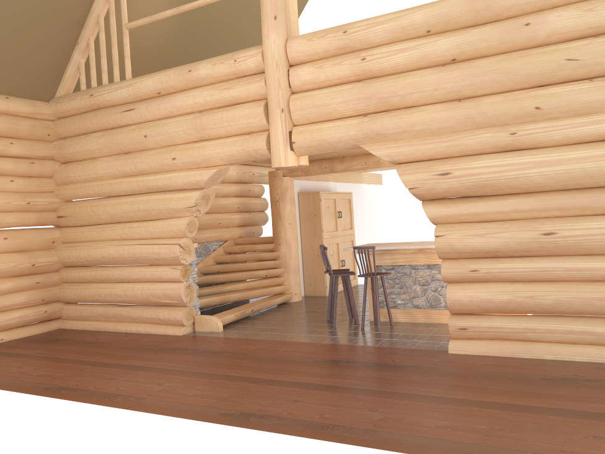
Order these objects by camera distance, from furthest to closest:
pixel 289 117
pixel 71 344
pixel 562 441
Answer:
pixel 71 344, pixel 289 117, pixel 562 441

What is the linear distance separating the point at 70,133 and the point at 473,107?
7577 mm

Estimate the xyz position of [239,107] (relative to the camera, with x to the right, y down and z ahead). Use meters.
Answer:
(-0.97, -1.85, 8.42)

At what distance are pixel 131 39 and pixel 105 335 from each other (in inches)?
234

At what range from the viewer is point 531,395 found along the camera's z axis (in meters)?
5.18

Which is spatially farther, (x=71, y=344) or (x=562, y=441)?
(x=71, y=344)

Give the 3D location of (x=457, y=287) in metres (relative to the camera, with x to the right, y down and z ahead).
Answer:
(1.97, 0.77, 6.89)

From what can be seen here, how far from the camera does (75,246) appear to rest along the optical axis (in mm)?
10403

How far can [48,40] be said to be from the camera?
386 inches

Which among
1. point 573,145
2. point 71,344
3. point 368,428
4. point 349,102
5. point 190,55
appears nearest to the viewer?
point 368,428

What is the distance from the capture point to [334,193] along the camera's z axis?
13.1m

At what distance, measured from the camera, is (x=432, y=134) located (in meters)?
7.03

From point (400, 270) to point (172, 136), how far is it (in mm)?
4407

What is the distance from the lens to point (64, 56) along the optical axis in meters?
10.2

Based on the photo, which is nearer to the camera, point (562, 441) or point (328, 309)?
point (562, 441)

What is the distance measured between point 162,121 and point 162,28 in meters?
3.41

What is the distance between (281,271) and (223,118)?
14.5ft

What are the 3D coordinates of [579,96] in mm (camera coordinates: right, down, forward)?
(3112, -1470, 6091)

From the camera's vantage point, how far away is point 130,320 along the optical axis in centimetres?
978

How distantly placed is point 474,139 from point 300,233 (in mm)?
6540

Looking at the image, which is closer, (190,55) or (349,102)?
(349,102)

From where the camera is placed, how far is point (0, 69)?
951 centimetres

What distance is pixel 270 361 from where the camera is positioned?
23.2 feet
